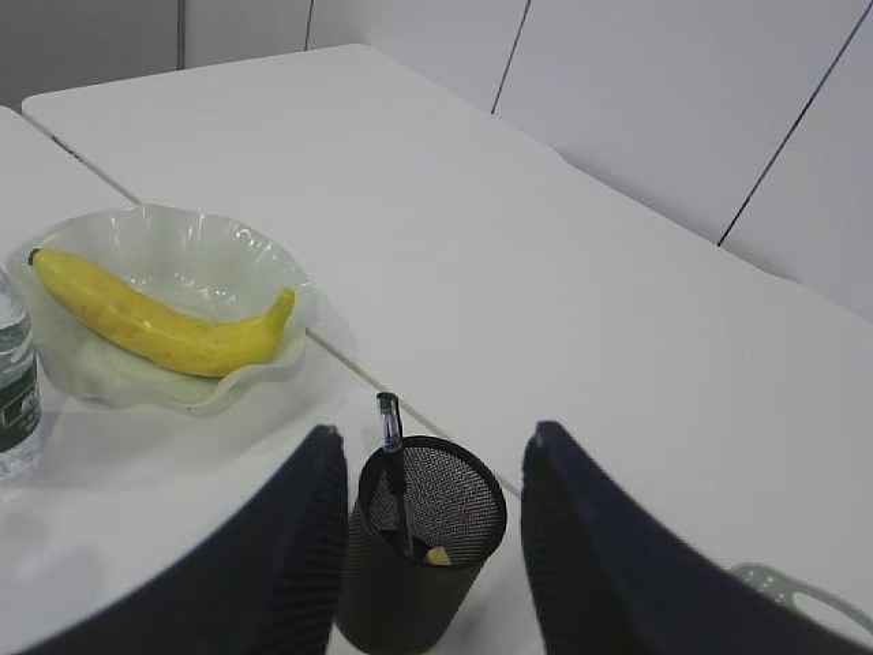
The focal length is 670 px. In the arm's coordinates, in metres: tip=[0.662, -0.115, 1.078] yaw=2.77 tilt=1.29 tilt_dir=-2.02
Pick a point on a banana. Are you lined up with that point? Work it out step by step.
Banana: pixel (183, 344)
Going straight down, the gripper lands: below the image
Error right in the image ≈ -0.103 m
Error up in the image ≈ 0.281 m
Image right, in the arm's axes = (cos(yaw), sin(yaw)) = (cos(2.77), sin(2.77)) = (-0.932, 0.363)
Image up, in the arm's axes = (-sin(yaw), cos(yaw)) = (-0.363, -0.932)
Move = error right · image right + error up · image up = -0.103 · (-0.932, 0.363) + 0.281 · (-0.363, -0.932) = (-0.006, -0.299) m
Goal = tip + move = (0.662, -0.115) + (-0.006, -0.299) = (0.656, -0.414) m
Length of the move = √((-0.006)² + (-0.299)²) = 0.299 m
Lined up (within 0.02 m)? 0.299 ≥ 0.02, so no
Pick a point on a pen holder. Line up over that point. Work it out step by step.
Pen holder: pixel (401, 599)
Going straight down, the gripper lands: below the image
Error right in the image ≈ 0.054 m
Error up in the image ≈ 0.088 m
Image right, in the arm's axes = (cos(yaw), sin(yaw)) = (cos(2.77), sin(2.77)) = (-0.932, 0.363)
Image up, in the arm's axes = (-sin(yaw), cos(yaw)) = (-0.363, -0.932)
Move = error right · image right + error up · image up = 0.054 · (-0.932, 0.363) + 0.088 · (-0.363, -0.932) = (-0.082, -0.062) m
Goal = tip + move = (0.662, -0.115) + (-0.082, -0.062) = (0.580, -0.177) m
Length of the move = √((-0.082)² + (-0.062)²) = 0.103 m
Lined up to begin with (within 0.02 m)? 0.103 ≥ 0.02, so no
